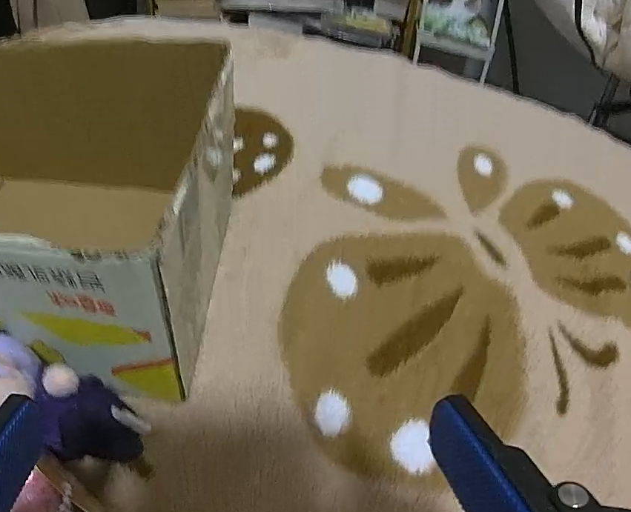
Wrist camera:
Estimate depth: pixel (164, 8).

approx. 1.008 meters

In terms of distance from the camera, by what margin does pixel (127, 186) exceed pixel (559, 393)?

approx. 0.049 meters

Measure pixel (273, 54) to pixel (164, 8), straight line.

approx. 0.769 meters

Which one is deeper in the image, pixel (53, 373) or pixel (30, 447)?

pixel (53, 373)

Pixel (273, 54) nearer to the lens than pixel (106, 405)? Return a boolean.

false

Pixel (106, 405) to pixel (559, 393), how far?

approx. 0.239 meters

